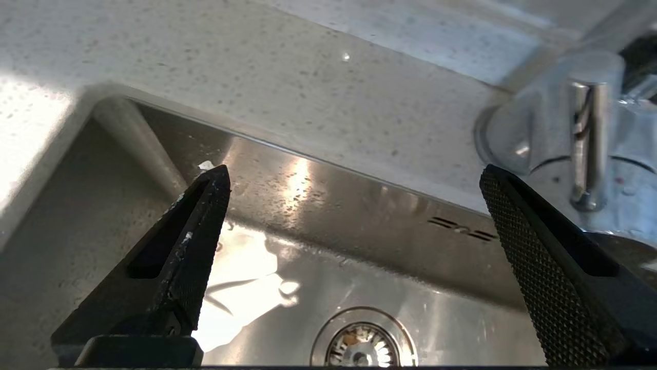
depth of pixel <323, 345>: 14.4 inches.
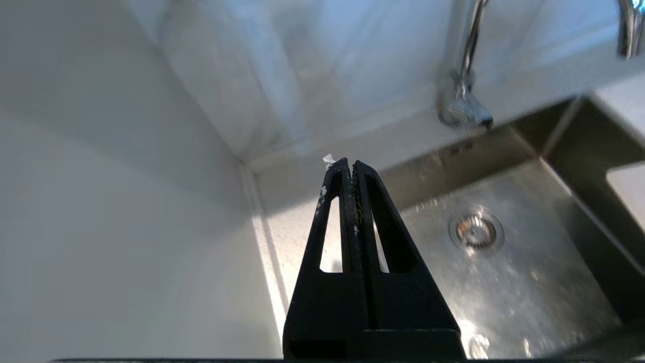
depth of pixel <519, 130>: 25.6 inches.
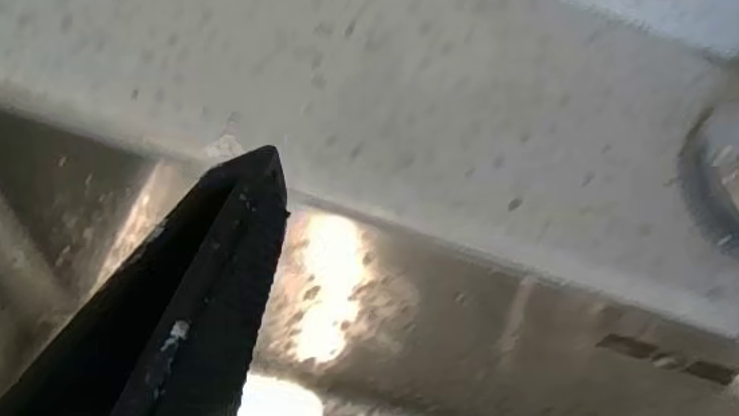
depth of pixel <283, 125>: 10.6 inches.
